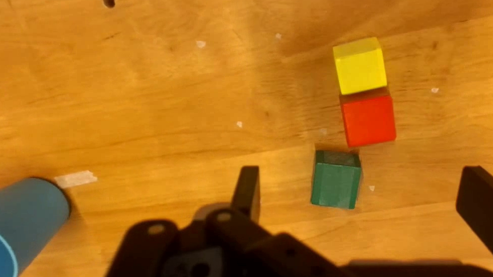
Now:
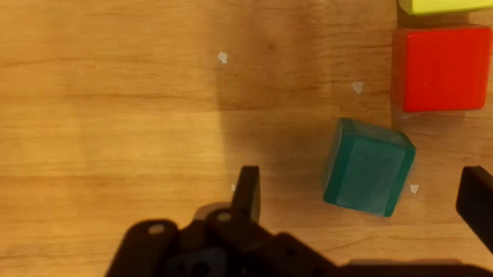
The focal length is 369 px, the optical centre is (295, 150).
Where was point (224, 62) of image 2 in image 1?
[240, 126]
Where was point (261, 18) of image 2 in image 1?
[259, 99]
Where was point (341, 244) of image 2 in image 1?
[331, 229]
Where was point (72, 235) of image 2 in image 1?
hidden
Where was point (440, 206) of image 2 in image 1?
[391, 197]
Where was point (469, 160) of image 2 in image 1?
[403, 166]
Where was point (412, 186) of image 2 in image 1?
[370, 187]
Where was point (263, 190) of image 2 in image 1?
[275, 200]
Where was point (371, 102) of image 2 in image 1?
[334, 139]
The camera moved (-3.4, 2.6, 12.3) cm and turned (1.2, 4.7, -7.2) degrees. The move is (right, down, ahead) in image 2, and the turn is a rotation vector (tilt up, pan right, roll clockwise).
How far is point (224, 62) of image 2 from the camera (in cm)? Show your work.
Same point in image 1: (240, 126)
Lens distortion: small
Without the rotation = (240, 126) rotated by (-1.2, -4.7, 7.2) degrees = (212, 125)
Disparity in y = 125 − 62 = 63 px
Pixels from centre = 125 − 150 = -25 px
Depth = (focal length × move down − pixels from centre × move ahead) ÷ disparity = (369 × 2.6 − (-25) × 12.3) ÷ 63 = (959.4 − (-307.5)) ÷ 63 = 1266.9 ÷ 63 = 20.1 cm
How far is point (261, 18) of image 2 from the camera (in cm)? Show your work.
Same point in image 1: (259, 99)
Lens distortion: small
Without the rotation = (259, 99) rotated by (-1.2, -4.7, 7.2) degrees = (235, 100)
Disparity in y = 100 − 18 = 82 px
Pixels from centre = 100 − 150 = -50 px
Depth = (focal length × move down − pixels from centre × move ahead) ÷ disparity = (369 × 2.6 − (-50) × 12.3) ÷ 82 = (959.4 − (-615)) ÷ 82 = 1574.4 ÷ 82 = 19.2 cm
